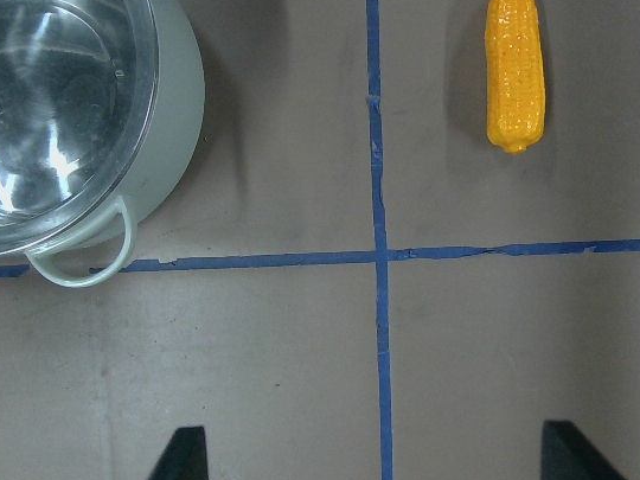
Input: What is the direct line distance between the point at x=370, y=18 and the corn at x=514, y=59, in cm?
Output: 12.1
Input: Any idea how far the point at x=294, y=80 is from the point at x=343, y=32, in cm?
Output: 5.6
Input: Along the viewing direction, how far away is the corn at x=514, y=59, in cm?
Output: 41.5
